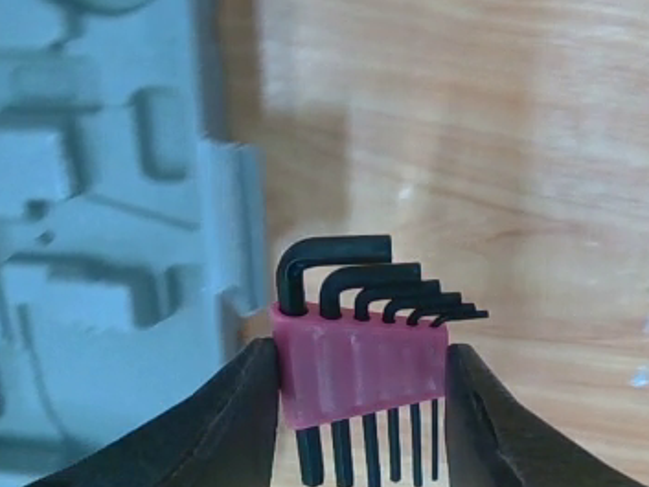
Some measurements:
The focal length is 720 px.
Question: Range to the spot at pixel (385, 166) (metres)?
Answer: 0.196 m from the camera.

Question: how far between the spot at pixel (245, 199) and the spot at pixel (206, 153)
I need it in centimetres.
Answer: Approximately 1.7 cm.

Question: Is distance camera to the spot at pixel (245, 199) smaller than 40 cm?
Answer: yes

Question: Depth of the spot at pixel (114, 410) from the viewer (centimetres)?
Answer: That's 23.3 cm.

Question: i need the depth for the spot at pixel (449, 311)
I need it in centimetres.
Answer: That's 14.0 cm.

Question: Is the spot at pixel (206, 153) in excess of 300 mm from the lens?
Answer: no

